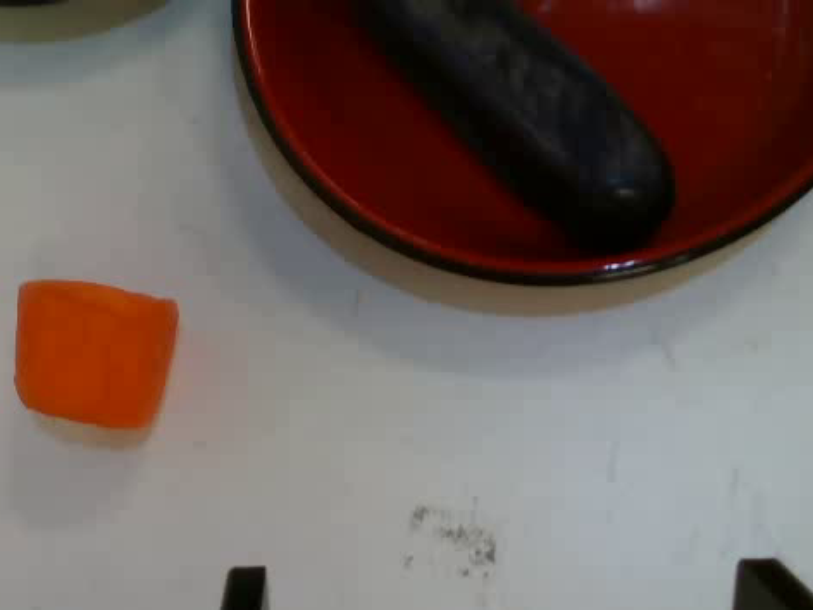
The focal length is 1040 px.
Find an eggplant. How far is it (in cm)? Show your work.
Position in the image: (519, 95)
Edges: (475, 149), (571, 52)
Span in pixels = √((571 - 475)² + (149 - 52)²) = 136 px
Physical span ≈ 4.8 cm
Depth = focal length · physical span / span in pixels = 1040 · 4.8 / 136 = 36.7 cm
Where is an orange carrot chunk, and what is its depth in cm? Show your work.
Position in the image: (93, 343)
Edges: (18, 340), (167, 367)
Span in pixels = √((167 - 18)² + (367 - 340)²) = 151 px
Physical span ≈ 5.5 cm
Depth = focal length · physical span / span in pixels = 1040 · 5.5 / 151 = 37.9 cm
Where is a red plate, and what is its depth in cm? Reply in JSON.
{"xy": [741, 85], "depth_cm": 40.1}
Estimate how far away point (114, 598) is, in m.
0.413
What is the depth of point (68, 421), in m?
0.429
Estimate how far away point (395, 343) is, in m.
0.411
